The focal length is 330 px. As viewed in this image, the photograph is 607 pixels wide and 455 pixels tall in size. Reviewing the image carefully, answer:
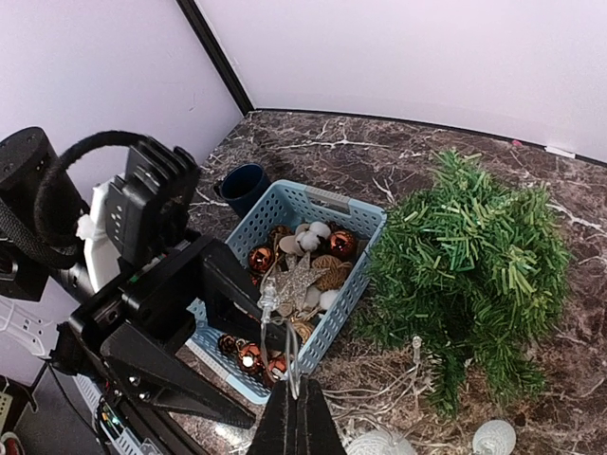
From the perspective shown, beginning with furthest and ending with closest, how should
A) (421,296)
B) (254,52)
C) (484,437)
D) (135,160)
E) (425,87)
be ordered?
(254,52) > (425,87) > (484,437) > (421,296) > (135,160)

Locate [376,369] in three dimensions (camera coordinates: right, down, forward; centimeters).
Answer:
(10.5, 18.3, 38.5)

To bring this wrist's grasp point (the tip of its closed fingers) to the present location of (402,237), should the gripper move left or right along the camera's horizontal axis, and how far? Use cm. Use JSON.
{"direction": "right", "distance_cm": 7.1}

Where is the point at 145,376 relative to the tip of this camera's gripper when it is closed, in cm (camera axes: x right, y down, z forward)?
(-7.4, 2.1, 4.3)

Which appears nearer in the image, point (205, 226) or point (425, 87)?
point (425, 87)

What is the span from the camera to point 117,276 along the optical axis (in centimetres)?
16.2

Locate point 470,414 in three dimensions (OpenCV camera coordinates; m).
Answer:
(0.210, 0.223, 0.305)

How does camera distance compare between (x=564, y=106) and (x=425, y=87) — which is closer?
(x=564, y=106)

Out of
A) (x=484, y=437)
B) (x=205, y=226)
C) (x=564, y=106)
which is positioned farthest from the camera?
(x=205, y=226)

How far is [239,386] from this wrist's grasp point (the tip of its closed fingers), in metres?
0.293

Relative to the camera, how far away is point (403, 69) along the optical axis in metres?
0.569

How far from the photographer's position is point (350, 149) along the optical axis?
64.5 centimetres

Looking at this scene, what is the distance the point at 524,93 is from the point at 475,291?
489 millimetres

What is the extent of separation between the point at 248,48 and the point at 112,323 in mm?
782

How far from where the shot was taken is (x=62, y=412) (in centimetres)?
49.6

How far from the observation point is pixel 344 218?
49.1 cm

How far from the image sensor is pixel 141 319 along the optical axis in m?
0.155

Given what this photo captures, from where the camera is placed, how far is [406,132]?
620mm

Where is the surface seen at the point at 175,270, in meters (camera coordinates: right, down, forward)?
(-0.067, 0.024, 0.173)

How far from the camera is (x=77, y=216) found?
0.178 metres

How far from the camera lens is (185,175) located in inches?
5.09

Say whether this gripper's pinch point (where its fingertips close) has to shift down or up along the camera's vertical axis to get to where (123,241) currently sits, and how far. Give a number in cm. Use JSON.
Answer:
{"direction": "up", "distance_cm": 4.6}

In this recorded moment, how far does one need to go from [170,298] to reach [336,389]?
11.81 inches

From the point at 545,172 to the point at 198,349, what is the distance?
2.045ft

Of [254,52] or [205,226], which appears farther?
[254,52]

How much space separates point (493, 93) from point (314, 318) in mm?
509

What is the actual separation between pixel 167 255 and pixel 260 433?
14.0cm
